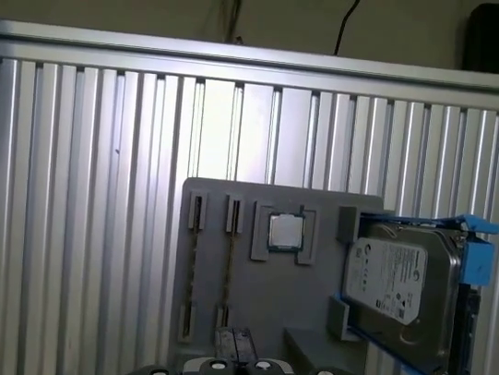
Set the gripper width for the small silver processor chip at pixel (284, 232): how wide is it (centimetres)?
About 3.3 centimetres.
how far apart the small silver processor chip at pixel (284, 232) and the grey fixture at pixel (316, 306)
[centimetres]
About 8.6 centimetres.
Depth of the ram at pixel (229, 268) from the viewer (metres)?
About 0.363 metres.
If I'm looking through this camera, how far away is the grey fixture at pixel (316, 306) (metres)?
About 0.372 metres.
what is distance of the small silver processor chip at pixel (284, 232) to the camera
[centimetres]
About 35.5 centimetres.
